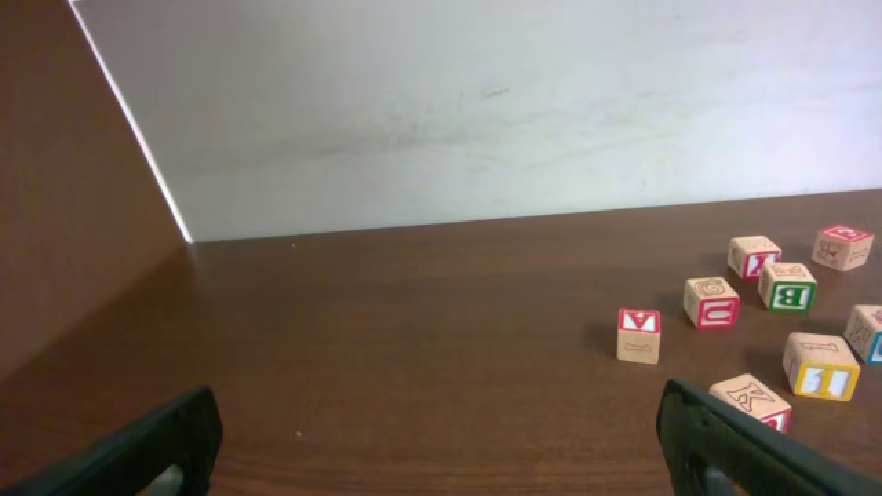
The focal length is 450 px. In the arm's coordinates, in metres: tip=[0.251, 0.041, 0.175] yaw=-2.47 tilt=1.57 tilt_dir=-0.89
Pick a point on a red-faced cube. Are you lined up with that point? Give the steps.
Red-faced cube: at (711, 301)
Spot straight below the gripper: below the image
Error right in the image: about 0.199 m
Error up in the image: about 0.237 m
Image right, in the arm's axes = (cos(yaw), sin(yaw)) = (cos(-2.47), sin(-2.47)) = (-0.783, -0.622)
Image up, in the arm's axes = (-sin(yaw), cos(yaw)) = (0.622, -0.783)
Move = error right * image right + error up * image up = 0.199 * (-0.783, -0.622) + 0.237 * (0.622, -0.783) = (-0.008, -0.309) m
Goal = tip + move = (0.251, 0.041) + (-0.008, -0.309) = (0.243, -0.268) m
Distance to move = sqrt((-0.008)^2 + (-0.309)^2) = 0.309 m
Lined up (within 0.02 m)? 0.309 >= 0.02, so no
